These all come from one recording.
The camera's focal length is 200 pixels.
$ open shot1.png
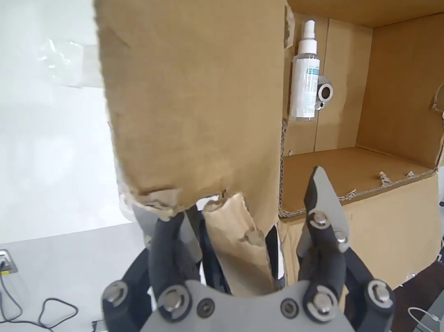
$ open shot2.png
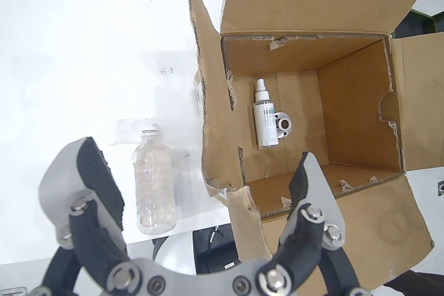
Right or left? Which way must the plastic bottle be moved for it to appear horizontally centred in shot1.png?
left
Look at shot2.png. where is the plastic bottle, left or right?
left
